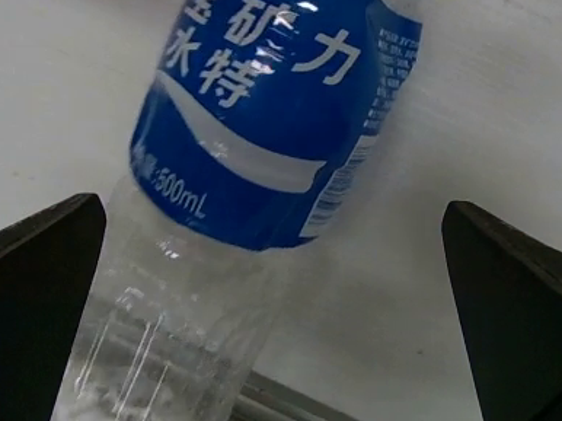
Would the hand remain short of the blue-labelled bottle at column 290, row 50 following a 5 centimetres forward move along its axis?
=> no
